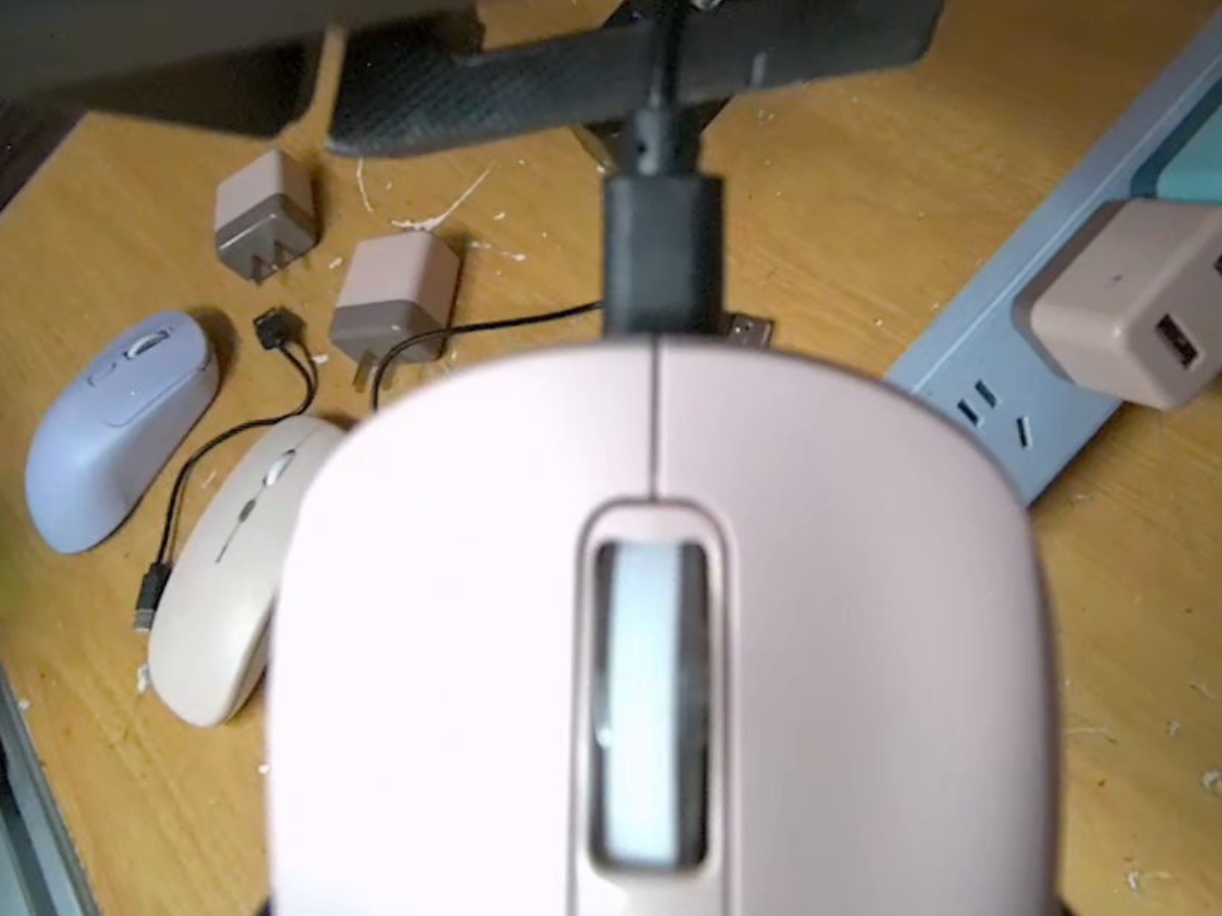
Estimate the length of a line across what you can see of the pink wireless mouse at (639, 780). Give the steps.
Real span ≈ 5.4 cm
Edges: (269, 781), (1056, 779)
Apparent span = √((1056 - 269)² + (781 - 779)²) = 787 px
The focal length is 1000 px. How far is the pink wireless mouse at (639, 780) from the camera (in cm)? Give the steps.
Distance = focal length × real span / apparent span = 1000 × 5.4 / 787 = 6.9 cm
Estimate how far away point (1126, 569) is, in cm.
25.7
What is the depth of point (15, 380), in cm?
53.0
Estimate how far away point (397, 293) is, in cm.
38.7
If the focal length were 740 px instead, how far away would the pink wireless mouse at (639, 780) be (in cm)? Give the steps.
Distance = focal length × real span / apparent span = 740 × 5.4 / 787 = 5.1 cm
